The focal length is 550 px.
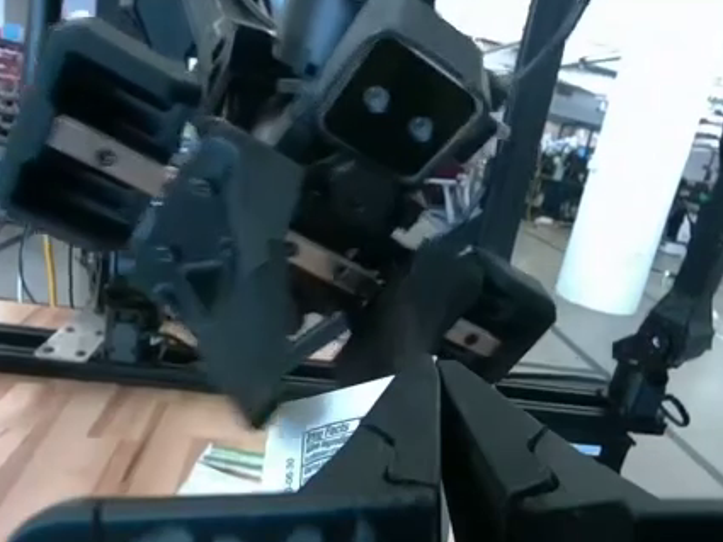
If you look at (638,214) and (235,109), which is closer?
(235,109)

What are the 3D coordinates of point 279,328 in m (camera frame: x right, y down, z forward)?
(-0.019, 0.014, 0.130)

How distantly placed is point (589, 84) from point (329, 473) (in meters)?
4.986

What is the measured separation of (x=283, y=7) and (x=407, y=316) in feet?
0.482

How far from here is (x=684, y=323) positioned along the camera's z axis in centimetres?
62.4

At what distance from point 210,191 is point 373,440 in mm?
107

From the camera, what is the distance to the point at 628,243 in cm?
382.7

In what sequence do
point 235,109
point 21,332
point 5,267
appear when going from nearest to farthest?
1. point 235,109
2. point 21,332
3. point 5,267

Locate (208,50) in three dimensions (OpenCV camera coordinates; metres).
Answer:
(-0.074, -0.107, 0.275)

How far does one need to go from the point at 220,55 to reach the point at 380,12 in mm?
117

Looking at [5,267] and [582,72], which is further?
[582,72]

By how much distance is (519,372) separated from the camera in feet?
2.389

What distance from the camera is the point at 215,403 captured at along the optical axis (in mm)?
567

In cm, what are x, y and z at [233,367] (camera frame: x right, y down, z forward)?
(-3.0, 2.3, 13.2)

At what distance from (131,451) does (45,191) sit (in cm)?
35.9

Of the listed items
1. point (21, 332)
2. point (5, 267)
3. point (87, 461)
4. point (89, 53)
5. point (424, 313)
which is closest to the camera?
point (89, 53)

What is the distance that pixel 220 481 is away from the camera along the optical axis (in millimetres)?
453

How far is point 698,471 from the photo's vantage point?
2211 millimetres

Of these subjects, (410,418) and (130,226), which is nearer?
(410,418)

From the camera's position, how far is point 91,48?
0.152 m

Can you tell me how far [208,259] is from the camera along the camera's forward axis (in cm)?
16.5

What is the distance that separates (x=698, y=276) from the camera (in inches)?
25.09

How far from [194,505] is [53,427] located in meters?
0.532
